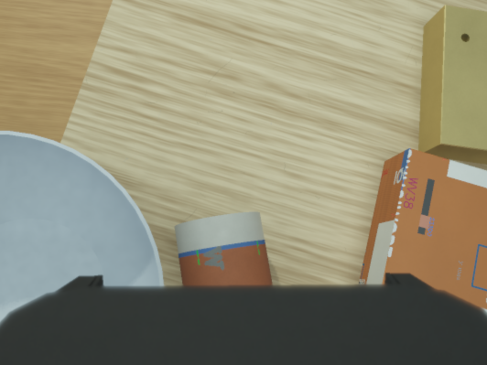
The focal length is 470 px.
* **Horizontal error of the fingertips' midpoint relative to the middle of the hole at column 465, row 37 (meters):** 0.209
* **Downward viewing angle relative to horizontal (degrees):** 78
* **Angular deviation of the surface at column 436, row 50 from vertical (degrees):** 0
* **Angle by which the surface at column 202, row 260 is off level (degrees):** 31
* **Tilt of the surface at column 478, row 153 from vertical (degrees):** 2
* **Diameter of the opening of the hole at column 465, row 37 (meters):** 0.006
